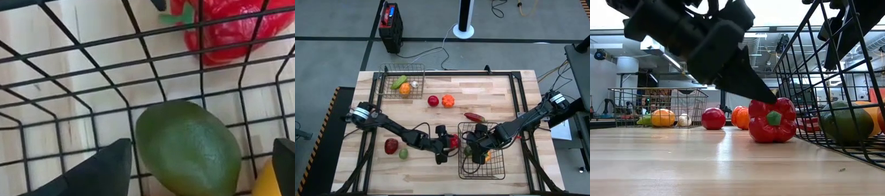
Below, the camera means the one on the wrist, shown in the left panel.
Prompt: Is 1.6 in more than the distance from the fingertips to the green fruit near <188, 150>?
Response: Nope

